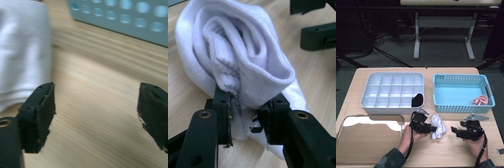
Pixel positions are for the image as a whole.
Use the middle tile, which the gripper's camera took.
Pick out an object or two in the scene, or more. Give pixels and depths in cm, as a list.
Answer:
- white sock (236, 59): 8.2 cm

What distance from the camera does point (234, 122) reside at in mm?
93

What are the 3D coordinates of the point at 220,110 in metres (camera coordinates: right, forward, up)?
(-0.015, 0.074, -0.013)

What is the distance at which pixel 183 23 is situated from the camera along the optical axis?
0.262ft

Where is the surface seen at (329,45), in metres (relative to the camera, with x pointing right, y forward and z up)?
(0.067, 0.142, 0.034)

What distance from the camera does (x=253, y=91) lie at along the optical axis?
0.266 feet

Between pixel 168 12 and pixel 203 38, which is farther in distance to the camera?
pixel 168 12

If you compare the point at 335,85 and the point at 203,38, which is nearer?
the point at 203,38

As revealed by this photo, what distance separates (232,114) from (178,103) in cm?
4.1

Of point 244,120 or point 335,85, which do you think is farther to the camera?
point 335,85

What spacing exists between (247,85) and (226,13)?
41 millimetres

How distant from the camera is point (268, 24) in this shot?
0.270 ft

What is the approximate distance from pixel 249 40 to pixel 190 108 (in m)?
0.063

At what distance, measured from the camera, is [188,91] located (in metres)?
0.108

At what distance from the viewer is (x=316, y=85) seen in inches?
7.65

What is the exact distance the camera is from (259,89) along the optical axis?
0.080 metres

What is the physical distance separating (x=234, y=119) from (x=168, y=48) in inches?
3.01

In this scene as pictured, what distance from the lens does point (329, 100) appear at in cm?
19.7
